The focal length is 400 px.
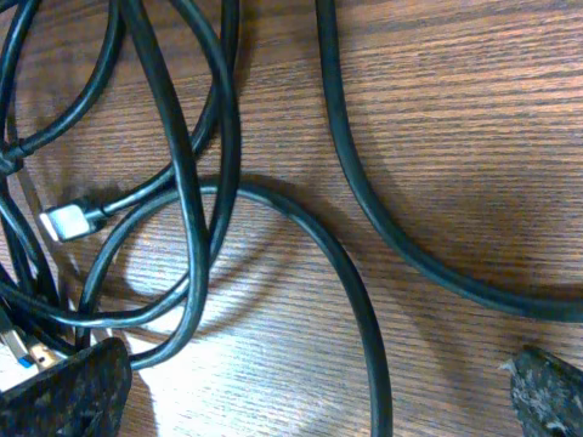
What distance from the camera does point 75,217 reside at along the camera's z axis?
6.43 inches

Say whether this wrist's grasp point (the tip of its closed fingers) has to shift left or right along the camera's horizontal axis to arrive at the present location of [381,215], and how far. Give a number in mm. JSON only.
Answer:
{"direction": "right", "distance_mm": 18}

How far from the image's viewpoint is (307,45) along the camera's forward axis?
0.121 metres

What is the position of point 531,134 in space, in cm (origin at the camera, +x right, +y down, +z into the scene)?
(6.0, -2.1, 9.3)

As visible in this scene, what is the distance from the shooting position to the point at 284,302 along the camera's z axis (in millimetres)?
129

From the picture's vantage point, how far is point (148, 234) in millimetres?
156

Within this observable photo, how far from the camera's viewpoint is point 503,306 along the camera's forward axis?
96 millimetres

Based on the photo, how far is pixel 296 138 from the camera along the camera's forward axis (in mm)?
124

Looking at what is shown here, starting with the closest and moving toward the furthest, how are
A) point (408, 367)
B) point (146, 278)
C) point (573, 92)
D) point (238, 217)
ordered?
point (573, 92) < point (408, 367) < point (238, 217) < point (146, 278)

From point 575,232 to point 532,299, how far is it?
1.9 cm

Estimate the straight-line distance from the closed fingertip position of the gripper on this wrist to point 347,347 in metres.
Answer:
0.027

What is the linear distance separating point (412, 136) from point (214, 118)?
67 mm

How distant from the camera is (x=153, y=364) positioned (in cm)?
14.8

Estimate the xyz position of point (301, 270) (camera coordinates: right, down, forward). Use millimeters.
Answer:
(3, 16, 125)

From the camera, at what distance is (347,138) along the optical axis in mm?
114

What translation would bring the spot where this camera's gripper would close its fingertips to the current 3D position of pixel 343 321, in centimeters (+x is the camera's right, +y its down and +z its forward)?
(0.8, -0.3, 2.5)

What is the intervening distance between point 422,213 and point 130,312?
4.34 inches

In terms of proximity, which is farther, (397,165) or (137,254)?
(137,254)

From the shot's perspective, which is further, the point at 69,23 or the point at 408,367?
the point at 69,23

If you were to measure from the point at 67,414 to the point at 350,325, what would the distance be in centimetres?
7.3

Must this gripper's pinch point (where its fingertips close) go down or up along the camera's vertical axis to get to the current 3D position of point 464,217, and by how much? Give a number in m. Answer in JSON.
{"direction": "up", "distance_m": 0.035}

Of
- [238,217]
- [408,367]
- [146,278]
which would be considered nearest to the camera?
[408,367]

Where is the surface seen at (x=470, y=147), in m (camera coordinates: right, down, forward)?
(0.047, -0.019, 0.100)

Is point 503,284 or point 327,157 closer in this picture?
point 503,284

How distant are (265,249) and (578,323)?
0.090 meters

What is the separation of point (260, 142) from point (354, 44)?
0.138 feet

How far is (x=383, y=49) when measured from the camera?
0.110m
